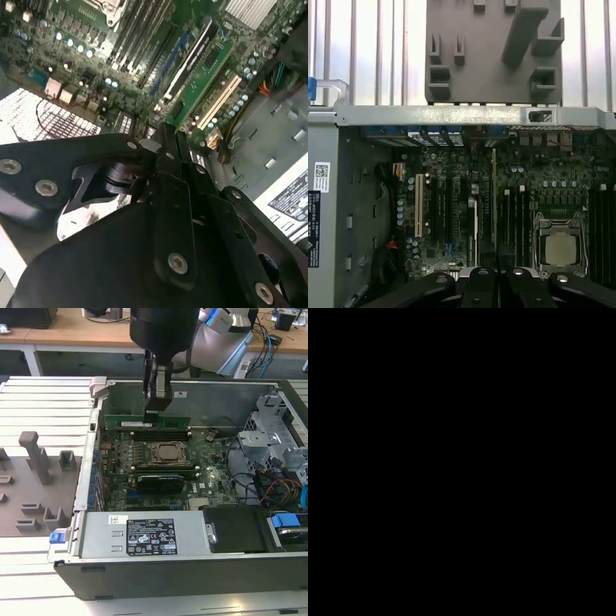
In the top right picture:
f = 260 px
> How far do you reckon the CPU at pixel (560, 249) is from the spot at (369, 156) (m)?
0.278
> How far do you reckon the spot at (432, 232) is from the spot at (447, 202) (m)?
0.044
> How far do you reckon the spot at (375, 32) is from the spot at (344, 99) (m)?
0.200
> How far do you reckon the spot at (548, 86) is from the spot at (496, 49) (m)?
0.103
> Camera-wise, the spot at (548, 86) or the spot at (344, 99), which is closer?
spot at (344, 99)
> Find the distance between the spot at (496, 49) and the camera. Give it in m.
0.386
